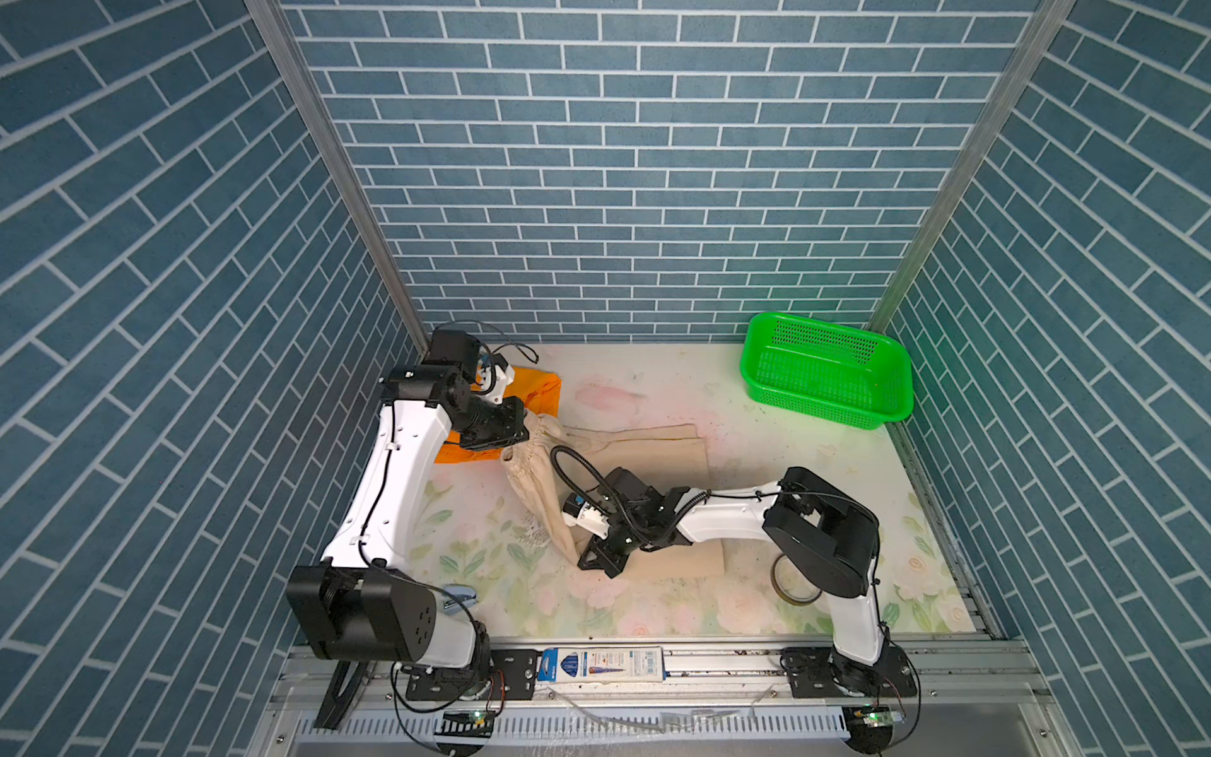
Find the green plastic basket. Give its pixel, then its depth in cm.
(841, 375), 118.0 cm
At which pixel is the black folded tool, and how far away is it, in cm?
(335, 706), 70.4 cm
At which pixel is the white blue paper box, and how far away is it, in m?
(555, 664), 0.753 m
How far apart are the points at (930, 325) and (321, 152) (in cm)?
129.2
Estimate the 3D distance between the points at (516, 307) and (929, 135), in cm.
95.9
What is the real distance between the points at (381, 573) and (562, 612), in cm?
48.8
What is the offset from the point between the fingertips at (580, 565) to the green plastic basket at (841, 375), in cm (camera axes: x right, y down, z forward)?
62.8, -35.9, 32.4
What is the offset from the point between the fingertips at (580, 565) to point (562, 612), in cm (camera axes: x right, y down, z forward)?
-2.7, 6.9, -3.8
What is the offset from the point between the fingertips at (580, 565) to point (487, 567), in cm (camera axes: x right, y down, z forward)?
-17.5, 0.9, 1.4
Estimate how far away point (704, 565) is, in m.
0.85
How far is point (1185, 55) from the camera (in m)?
0.56
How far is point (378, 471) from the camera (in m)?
0.46
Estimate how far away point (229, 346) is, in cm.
66.1
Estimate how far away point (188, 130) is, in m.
0.60
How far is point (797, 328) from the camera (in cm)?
119.6
